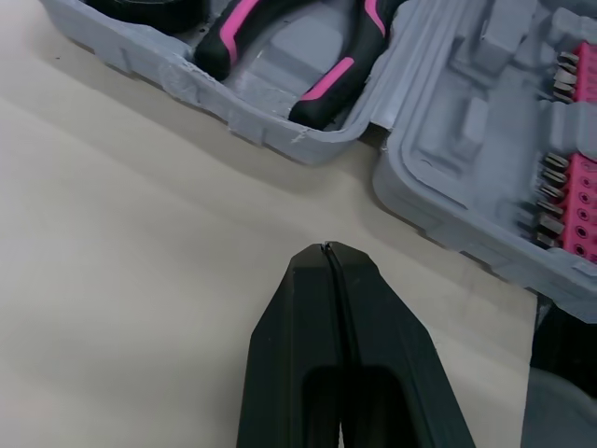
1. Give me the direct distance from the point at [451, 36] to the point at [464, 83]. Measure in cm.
The Euclidean distance from the point at [451, 36] to the point at [464, 83] measures 1.9 centimetres.
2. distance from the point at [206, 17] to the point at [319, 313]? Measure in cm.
A straight line from the point at [206, 17] to the point at [319, 313] would be 12.2 centimetres long.
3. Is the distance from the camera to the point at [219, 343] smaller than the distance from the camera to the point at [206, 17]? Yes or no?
Yes
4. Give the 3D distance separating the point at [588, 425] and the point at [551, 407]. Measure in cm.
The point at [588, 425] and the point at [551, 407] are 1.3 centimetres apart.
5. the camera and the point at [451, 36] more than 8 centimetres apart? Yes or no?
Yes
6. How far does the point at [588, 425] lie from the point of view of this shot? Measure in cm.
The point at [588, 425] is at a depth of 11.6 centimetres.
